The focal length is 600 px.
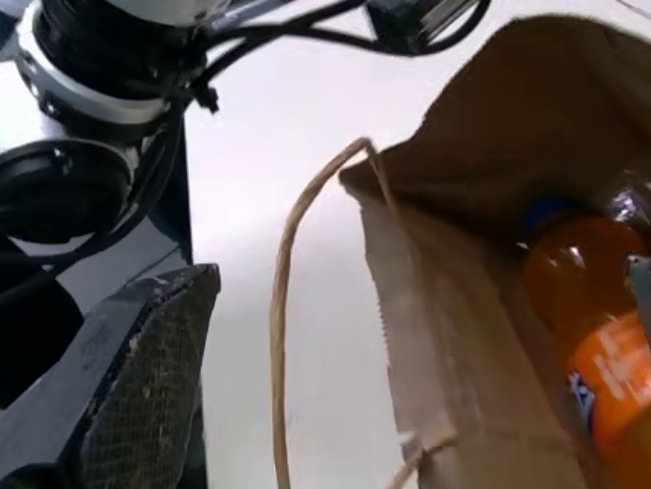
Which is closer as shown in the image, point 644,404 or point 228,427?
point 644,404

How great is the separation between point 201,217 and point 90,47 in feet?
0.74

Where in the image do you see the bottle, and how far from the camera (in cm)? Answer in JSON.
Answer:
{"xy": [612, 372], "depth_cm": 21.0}

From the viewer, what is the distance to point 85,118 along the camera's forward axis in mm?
256

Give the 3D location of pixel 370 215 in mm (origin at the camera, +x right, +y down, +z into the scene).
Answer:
(19, -12, 252)

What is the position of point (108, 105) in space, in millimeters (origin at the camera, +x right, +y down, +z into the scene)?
(-90, -58, 253)

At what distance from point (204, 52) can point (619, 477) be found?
0.750 feet

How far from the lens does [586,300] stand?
0.798 feet

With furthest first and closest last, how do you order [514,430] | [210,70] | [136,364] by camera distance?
[210,70], [514,430], [136,364]

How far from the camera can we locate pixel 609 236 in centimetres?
25.4

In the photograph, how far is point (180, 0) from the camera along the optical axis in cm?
21.9

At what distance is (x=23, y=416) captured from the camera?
65mm

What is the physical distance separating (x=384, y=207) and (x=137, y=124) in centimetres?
11.5

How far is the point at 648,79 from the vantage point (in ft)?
0.66

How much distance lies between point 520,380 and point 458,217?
0.317 ft

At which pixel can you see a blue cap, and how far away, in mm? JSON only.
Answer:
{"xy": [548, 217], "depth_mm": 285}

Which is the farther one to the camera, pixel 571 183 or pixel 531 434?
pixel 571 183

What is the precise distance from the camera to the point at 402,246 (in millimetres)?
234

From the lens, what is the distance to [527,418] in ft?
0.67
